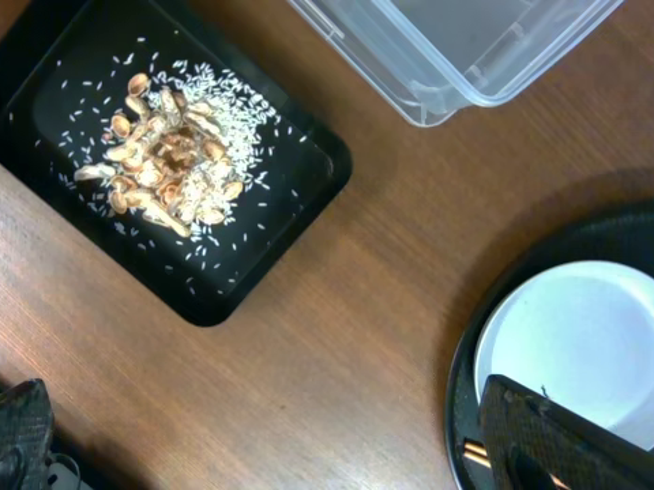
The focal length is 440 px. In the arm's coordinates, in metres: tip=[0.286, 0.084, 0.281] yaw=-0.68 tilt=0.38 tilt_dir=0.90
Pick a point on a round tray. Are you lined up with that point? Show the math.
Round tray: pixel (645, 236)
Spot straight below the gripper: (269, 260)
Offset right in the picture ≈ 0.323 m
Offset up in the picture ≈ 0.025 m
Picture right, in the arm's axes = (cos(yaw), sin(yaw)) = (cos(-0.68), sin(-0.68)) = (0.778, -0.629)
Picture up, in the arm's axes = (-sin(yaw), cos(yaw)) = (0.629, 0.778)
Move = offset right * picture right + offset up * picture up = 0.323 * (0.778, -0.629) + 0.025 * (0.629, 0.778) = (0.267, -0.184) m
Goal = tip + move = (0.286, 0.084) + (0.267, -0.184) = (0.553, -0.100) m
Length of the move = sqrt(0.267^2 + (-0.184)^2) = 0.324 m
Lined up (within 0.02 m)? 0.324 >= 0.02, so no
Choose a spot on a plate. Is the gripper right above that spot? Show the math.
Plate: pixel (587, 338)
Spot straight below the gripper: (269, 260)
Offset right in the picture ≈ 0.280 m
Offset up in the picture ≈ -0.065 m
Picture right, in the arm's axes = (cos(yaw), sin(yaw)) = (cos(-0.68), sin(-0.68)) = (0.778, -0.629)
Picture up, in the arm's axes = (-sin(yaw), cos(yaw)) = (0.629, 0.778)
Move = offset right * picture right + offset up * picture up = 0.280 * (0.778, -0.629) + (-0.065) * (0.629, 0.778) = (0.177, -0.227) m
Goal = tip + move = (0.286, 0.084) + (0.177, -0.227) = (0.463, -0.143) m
Length of the move = sqrt(0.177^2 + (-0.227)^2) = 0.288 m
Lined up (within 0.02 m)? 0.288 >= 0.02, so no
